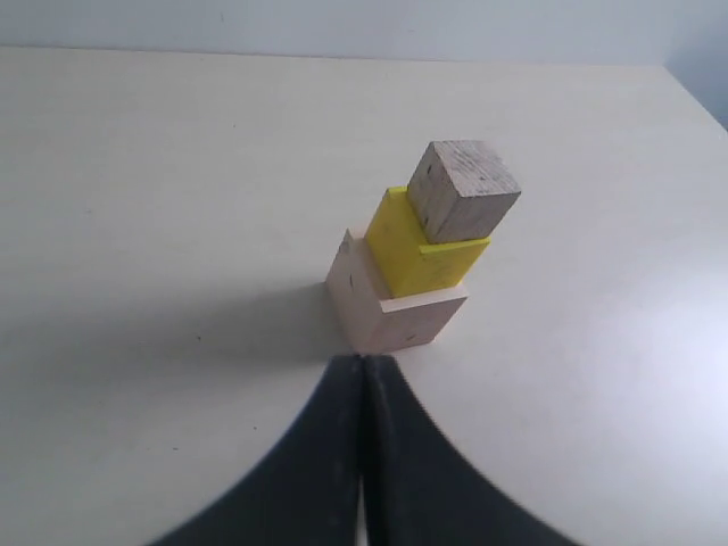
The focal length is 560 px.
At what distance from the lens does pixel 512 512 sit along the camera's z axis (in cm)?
6.6

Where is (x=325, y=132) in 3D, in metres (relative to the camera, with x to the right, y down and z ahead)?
(-0.041, -0.131, 0.637)

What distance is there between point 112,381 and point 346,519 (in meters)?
0.389

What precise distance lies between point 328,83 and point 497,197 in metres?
0.396

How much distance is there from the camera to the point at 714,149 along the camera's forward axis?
0.872 m

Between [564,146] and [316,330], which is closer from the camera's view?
[316,330]

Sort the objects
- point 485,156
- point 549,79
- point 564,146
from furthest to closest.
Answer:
1. point 549,79
2. point 564,146
3. point 485,156

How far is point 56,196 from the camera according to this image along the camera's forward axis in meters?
0.484

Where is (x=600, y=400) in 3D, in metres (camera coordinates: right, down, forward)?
(0.218, 0.140, 0.518)

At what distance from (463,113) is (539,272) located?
256 mm

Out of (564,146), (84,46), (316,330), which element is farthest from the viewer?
(564,146)

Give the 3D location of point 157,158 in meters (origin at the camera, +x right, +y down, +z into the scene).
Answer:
(-0.197, -0.086, 0.542)

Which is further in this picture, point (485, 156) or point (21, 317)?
point (21, 317)

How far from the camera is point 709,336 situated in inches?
24.11

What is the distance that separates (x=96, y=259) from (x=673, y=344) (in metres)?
0.565

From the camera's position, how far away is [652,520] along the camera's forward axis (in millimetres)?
459

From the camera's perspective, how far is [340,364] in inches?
4.32

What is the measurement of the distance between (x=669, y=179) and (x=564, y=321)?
35.2 cm

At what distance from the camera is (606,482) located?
0.468 meters

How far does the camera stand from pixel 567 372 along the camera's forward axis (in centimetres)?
52.7

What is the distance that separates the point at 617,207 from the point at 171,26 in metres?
0.569

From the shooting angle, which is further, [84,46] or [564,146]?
[564,146]

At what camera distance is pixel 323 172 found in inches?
23.49
